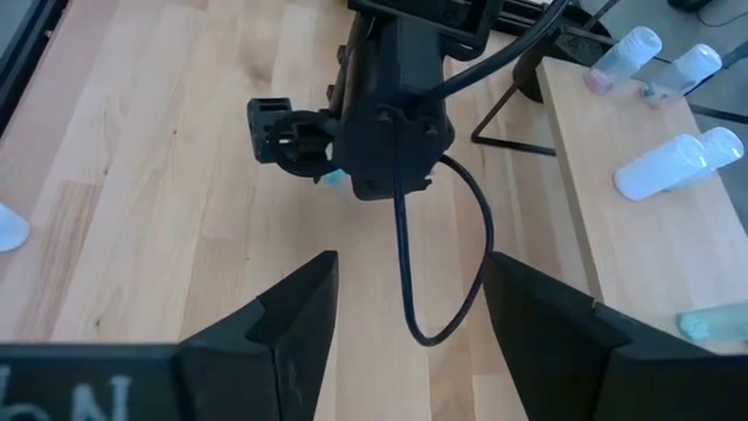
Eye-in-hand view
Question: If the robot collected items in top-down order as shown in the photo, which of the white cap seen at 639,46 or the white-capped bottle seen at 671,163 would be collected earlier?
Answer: the white cap

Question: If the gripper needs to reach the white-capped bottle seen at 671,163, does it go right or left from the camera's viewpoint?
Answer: right

